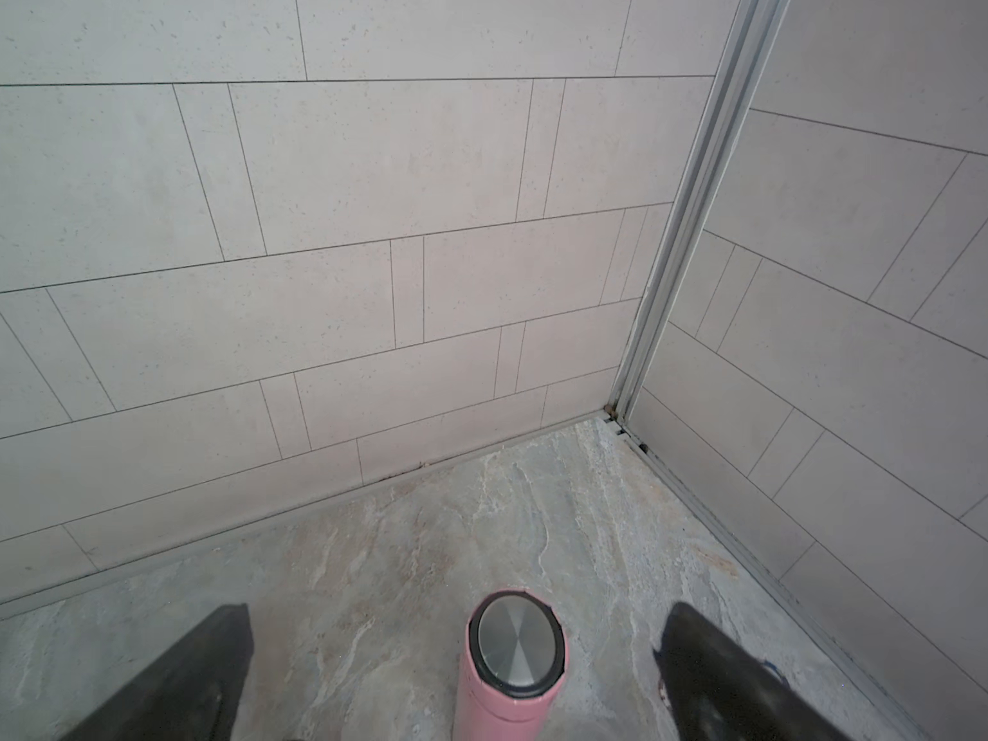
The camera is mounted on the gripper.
Let's figure out how wide the thermos lid is. (Unit: centimetres) Just the number.
5.7
Where along the depth axis is the thermos lid, counting from the camera in centimetres? Just the number.
25.9
